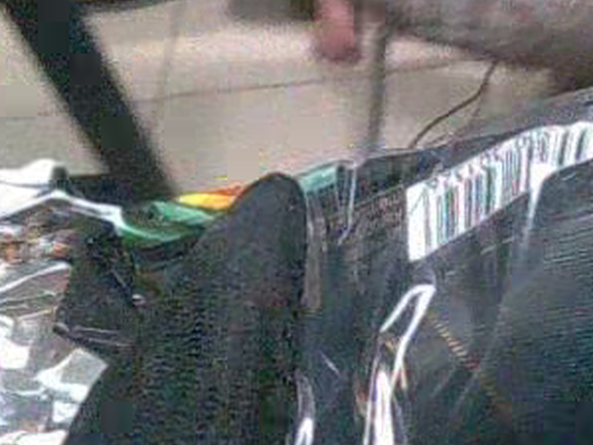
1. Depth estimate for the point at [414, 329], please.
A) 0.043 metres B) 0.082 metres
B
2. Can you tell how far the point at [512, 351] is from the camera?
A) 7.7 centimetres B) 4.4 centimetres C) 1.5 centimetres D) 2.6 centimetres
A
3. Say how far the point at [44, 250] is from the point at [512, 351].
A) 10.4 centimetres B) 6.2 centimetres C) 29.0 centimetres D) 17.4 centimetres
B
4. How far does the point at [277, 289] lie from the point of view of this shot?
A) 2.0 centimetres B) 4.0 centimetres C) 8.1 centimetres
C
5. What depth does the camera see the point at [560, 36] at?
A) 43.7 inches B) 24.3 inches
B
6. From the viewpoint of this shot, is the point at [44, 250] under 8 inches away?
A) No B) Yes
B
